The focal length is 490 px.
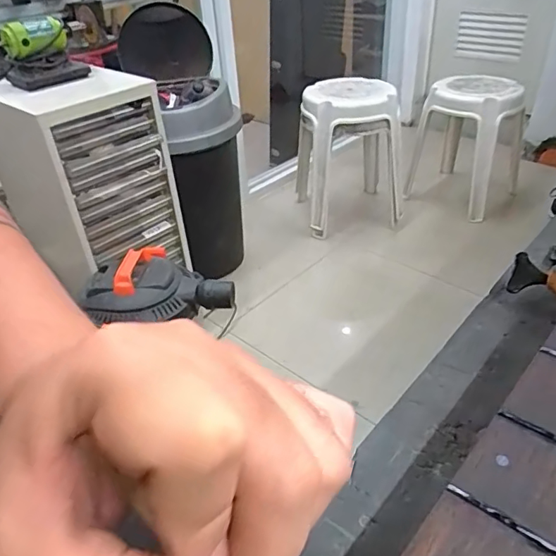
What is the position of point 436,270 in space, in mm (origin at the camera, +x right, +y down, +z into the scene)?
(534, -26, 1661)

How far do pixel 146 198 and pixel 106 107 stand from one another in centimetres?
25.0

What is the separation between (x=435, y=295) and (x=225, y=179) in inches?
30.16

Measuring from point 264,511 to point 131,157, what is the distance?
114.0 cm

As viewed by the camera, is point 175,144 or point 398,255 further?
point 398,255

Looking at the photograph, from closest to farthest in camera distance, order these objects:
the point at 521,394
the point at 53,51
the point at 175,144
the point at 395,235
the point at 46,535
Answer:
the point at 46,535 < the point at 521,394 < the point at 53,51 < the point at 175,144 < the point at 395,235

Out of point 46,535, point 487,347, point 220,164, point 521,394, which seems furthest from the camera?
point 220,164

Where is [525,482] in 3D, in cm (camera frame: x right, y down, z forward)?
(9.0, 7.5, 18.1)

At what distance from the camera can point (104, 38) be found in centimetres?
182.9

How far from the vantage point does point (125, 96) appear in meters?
1.089

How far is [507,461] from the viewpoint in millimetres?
188

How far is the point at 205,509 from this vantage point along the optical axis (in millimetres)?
115

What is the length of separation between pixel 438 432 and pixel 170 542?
178mm

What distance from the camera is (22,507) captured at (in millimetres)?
133

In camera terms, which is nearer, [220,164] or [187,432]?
[187,432]

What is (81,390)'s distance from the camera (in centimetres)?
13.2

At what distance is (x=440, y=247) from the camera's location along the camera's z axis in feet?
5.624

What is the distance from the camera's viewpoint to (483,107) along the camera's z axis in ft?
5.279

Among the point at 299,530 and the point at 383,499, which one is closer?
the point at 299,530

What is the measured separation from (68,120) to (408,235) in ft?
3.989

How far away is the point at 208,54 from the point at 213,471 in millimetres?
1607

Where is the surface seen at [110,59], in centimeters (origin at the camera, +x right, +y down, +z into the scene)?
(-62.5, -81.8, 184.4)

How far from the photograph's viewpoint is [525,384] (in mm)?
217
